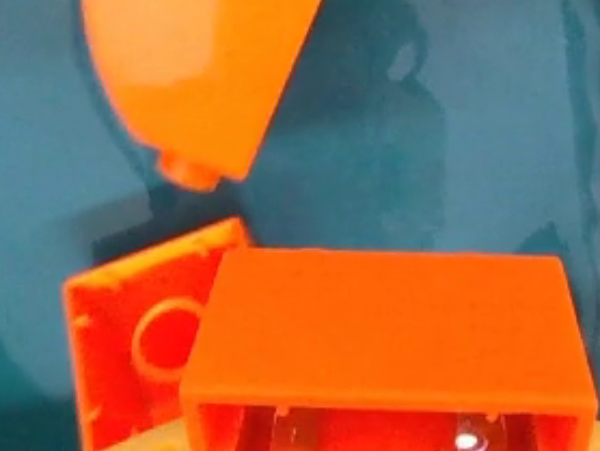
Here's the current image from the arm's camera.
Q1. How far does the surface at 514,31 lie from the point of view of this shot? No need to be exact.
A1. 14 centimetres.

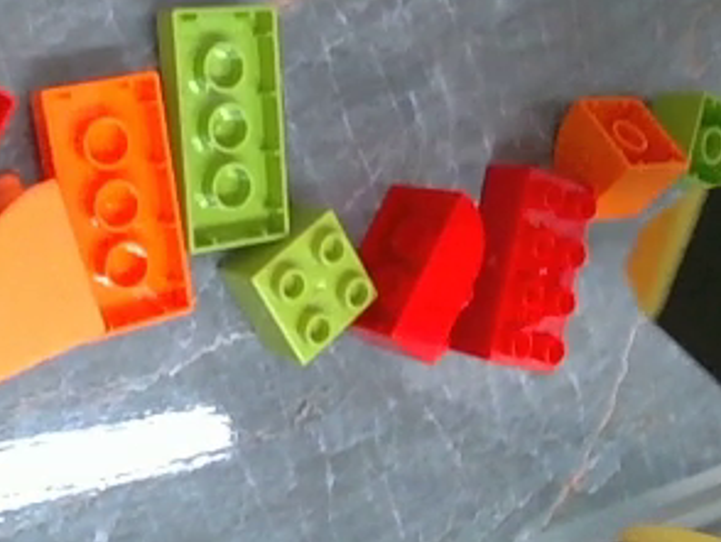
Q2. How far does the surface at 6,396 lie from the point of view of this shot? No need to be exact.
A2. 24 centimetres.

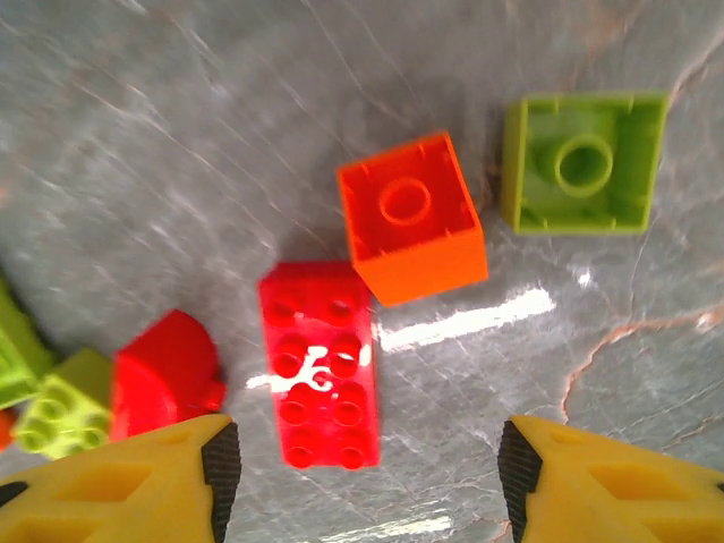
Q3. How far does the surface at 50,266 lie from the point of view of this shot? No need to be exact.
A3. 15 centimetres.

